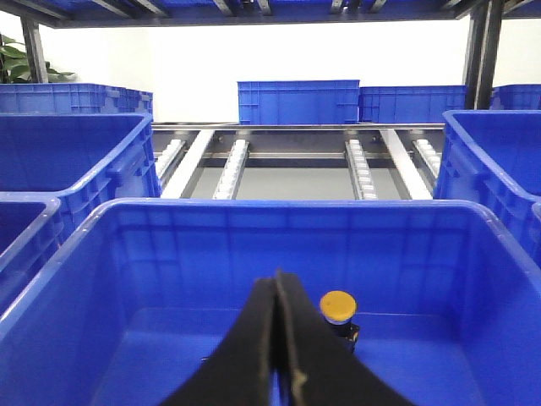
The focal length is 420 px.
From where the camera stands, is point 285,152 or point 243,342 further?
point 285,152

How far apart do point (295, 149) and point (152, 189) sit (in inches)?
19.14

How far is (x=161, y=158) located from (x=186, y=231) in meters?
0.558

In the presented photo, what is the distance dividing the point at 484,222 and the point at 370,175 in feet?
1.600

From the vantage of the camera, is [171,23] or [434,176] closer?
[434,176]

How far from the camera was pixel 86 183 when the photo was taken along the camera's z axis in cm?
53.1

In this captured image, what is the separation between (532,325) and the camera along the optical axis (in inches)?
13.34

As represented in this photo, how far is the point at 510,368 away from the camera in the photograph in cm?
37.1

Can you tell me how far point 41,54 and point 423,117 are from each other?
1.774 m

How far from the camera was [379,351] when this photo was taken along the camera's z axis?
48.1 centimetres

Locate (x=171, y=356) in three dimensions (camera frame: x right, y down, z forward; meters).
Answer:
(-0.112, 0.188, 0.483)

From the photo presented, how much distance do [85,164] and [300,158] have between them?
1.781 ft

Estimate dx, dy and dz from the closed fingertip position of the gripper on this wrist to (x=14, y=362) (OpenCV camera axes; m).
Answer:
(-0.194, 0.095, 0.199)

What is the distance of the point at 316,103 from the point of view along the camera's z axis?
1.466 meters

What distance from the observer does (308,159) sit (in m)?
1.125

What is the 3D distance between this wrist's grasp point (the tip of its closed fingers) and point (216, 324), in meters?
0.431

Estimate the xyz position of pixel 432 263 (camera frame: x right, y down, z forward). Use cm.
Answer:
(19.1, 8.1, 48.7)

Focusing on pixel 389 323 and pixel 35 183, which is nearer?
pixel 389 323

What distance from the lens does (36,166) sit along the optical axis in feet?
2.731

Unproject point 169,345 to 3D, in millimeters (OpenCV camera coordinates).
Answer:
(-117, 180, 497)

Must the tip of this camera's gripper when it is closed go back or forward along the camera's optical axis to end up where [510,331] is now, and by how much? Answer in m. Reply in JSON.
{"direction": "forward", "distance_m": 0.258}

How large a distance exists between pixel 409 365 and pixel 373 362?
0.039 m

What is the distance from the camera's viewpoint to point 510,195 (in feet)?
1.625

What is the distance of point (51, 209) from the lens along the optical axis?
46.7 centimetres

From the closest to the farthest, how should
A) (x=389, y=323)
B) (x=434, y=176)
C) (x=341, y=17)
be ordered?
(x=389, y=323) → (x=434, y=176) → (x=341, y=17)

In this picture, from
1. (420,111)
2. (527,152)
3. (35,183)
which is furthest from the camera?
(420,111)

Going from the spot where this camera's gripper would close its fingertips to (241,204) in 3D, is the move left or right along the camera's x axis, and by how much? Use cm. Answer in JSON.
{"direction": "left", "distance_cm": 3.3}
